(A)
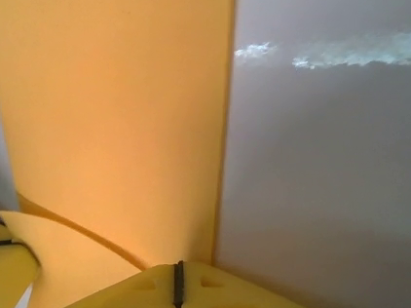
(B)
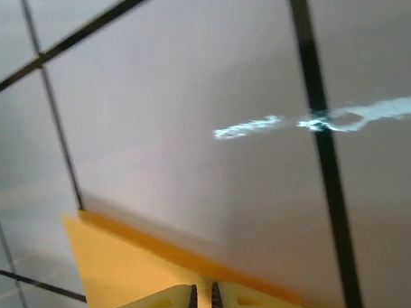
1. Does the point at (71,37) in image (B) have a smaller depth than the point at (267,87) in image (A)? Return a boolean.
false
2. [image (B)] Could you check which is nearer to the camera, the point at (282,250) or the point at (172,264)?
the point at (282,250)
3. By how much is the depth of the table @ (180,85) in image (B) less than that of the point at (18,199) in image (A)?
63 mm
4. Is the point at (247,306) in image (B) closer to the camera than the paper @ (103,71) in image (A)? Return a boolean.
true
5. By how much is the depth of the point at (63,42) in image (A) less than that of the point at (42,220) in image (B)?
56 mm
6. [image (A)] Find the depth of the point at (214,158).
85 mm
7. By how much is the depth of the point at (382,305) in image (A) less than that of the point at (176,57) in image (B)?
20 mm
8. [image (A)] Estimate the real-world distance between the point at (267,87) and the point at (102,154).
56 mm
